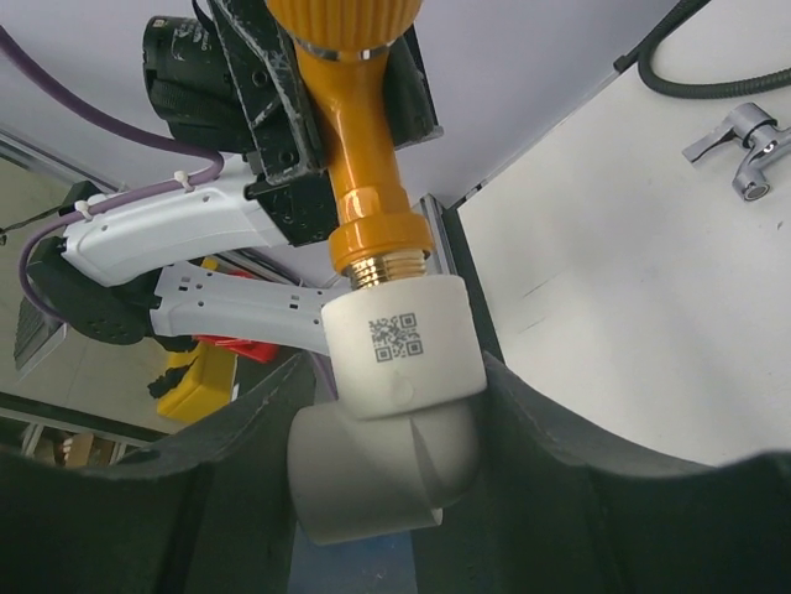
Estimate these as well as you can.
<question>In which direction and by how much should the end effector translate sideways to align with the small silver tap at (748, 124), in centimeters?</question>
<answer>Right 30.2 cm.</answer>
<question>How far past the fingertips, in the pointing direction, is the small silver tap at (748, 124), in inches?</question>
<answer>11.7 in.</answer>
